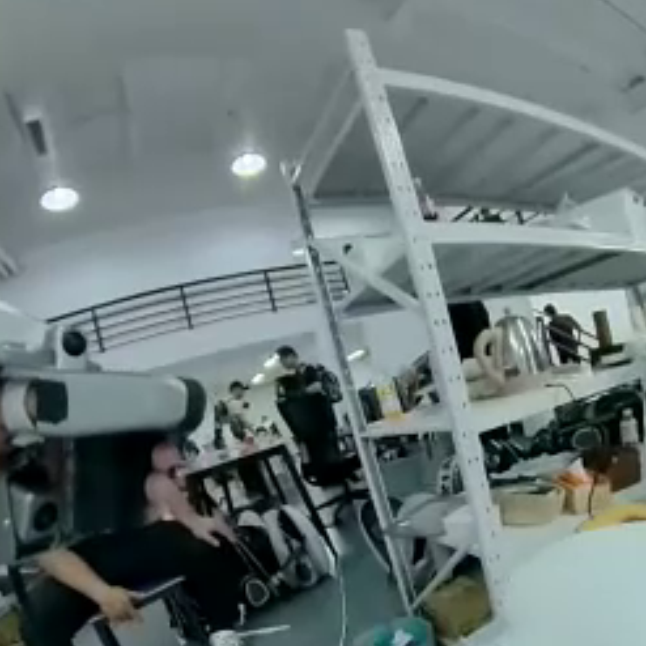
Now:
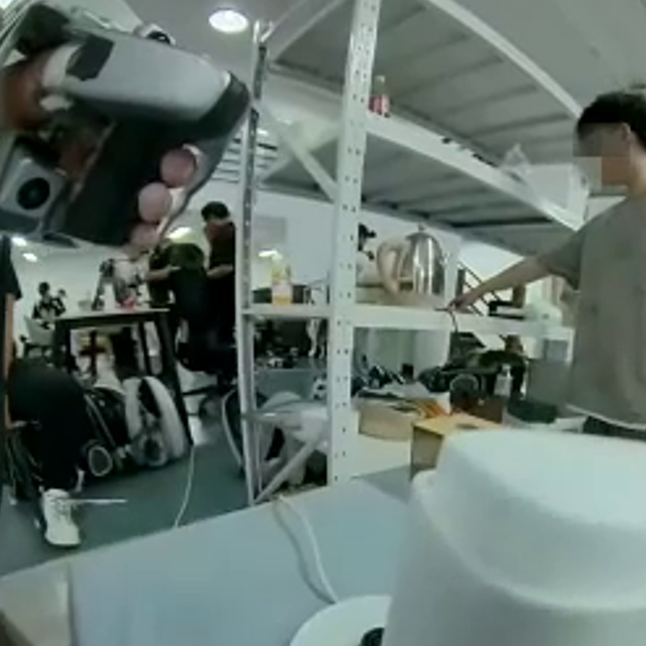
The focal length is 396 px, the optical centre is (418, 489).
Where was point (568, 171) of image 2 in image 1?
[623, 196]
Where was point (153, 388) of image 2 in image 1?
[291, 516]
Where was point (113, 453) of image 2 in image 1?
[268, 582]
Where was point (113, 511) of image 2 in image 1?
[280, 638]
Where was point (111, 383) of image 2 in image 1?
[252, 519]
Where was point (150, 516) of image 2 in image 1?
[316, 638]
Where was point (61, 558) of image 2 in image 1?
out of view
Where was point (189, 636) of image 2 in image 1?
out of view
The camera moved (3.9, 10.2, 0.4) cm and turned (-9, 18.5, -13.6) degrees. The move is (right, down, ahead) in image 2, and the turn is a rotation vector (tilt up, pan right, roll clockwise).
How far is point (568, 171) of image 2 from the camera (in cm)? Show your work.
Same point in image 1: (623, 196)
Lens distortion: too large to triangulate
Depth ≈ 121.1 cm
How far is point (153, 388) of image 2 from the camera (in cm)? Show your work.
Same point in image 1: (291, 516)
Lens distortion: too large to triangulate
Depth ≈ 166.0 cm
